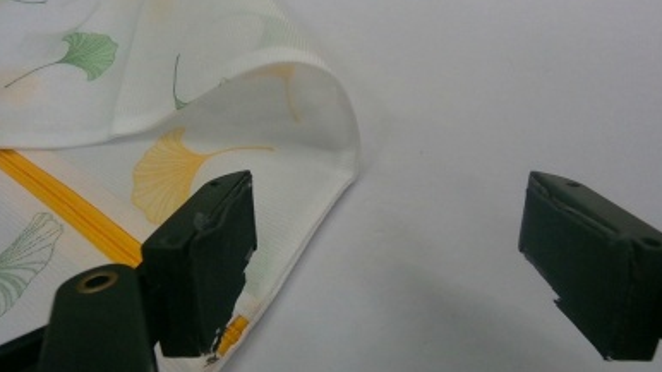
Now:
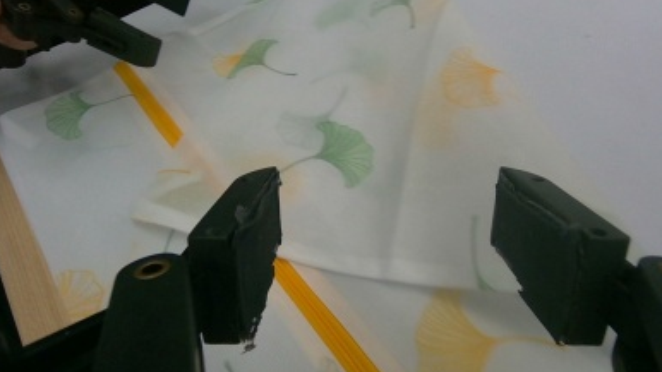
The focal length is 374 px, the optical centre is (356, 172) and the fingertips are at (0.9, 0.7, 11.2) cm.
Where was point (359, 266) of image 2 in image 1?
[90, 137]
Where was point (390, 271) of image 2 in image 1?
[112, 128]
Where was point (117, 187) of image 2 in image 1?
out of view
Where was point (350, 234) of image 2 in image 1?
[85, 114]
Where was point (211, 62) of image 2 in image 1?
out of view
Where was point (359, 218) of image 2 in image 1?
[95, 100]
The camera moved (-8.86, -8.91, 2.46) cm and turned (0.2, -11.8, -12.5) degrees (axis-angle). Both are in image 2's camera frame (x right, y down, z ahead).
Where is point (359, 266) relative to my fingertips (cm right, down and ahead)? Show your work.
Match in image 1: (90, 137)
Lens distortion: small
Without the rotation = (90, 137) rotated by (-0.2, 11.8, 12.5) degrees = (204, 99)
Parallax in y = 99 - 266 = -167 px
Pixels from centre = 99 - 172 = -73 px
Depth = (focal length * move down - pixels from centre * move ahead) / parallax = (374 * (-8.91) - (-73) * 2.46) / (-167) = (-3332.34 - (-179.58)) / (-167) = -3152.76 / (-167) = 18.9 cm
Right of the camera = (x - centre x) * depth / focal length = (359 - 356) * 18.9 / 374 = 0.2 cm
Down from the camera = (y - centre y) * depth / focal length = (266 - 172) * 18.9 / 374 = 4.8 cm
Offset = (right, down, depth) - fingertips = (0.2, 4.8, 18.9) - (0.9, 0.7, 11.2) = (-0.7, 4.1, 7.7) cm
Would the fingertips close on that exact spot? no
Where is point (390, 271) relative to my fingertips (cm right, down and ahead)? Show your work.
Match in image 1: (112, 128)
Lens distortion: small
Without the rotation = (112, 128) rotated by (-0.2, 11.8, 12.5) degrees = (223, 95)
Parallax in y = 95 - 271 = -176 px
Pixels from centre = 95 - 172 = -77 px
Depth = (focal length * move down - pixels from centre * move ahead) / parallax = (374 * (-8.91) - (-77) * 2.46) / (-176) = (-3332.34 - (-189.42)) / (-176) = -3142.92 / (-176) = 17.9 cm
Right of the camera = (x - centre x) * depth / focal length = (390 - 356) * 17.9 / 374 = 1.6 cm
Down from the camera = (y - centre y) * depth / focal length = (271 - 172) * 17.9 / 374 = 4.7 cm
Offset = (right, down, depth) - fingertips = (1.6, 4.7, 17.9) - (0.9, 0.7, 11.2) = (0.7, 4.0, 6.7) cm
Would the fingertips close on that exact spot? no
